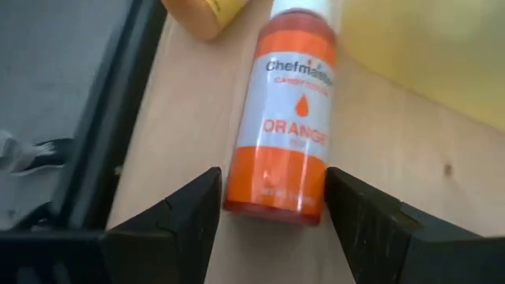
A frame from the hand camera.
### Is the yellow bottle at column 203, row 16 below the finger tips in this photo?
no

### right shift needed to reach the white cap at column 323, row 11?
yes

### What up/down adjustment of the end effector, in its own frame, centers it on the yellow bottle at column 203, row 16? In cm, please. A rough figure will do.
up: 7 centimeters

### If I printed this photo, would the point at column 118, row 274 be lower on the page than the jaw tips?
yes

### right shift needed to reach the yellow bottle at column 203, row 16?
no

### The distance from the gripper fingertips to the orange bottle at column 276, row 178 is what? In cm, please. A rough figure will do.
3 centimeters

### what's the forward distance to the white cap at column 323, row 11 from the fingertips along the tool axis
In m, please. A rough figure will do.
0.02 meters

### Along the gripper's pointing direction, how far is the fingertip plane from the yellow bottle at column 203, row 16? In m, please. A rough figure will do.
0.04 meters

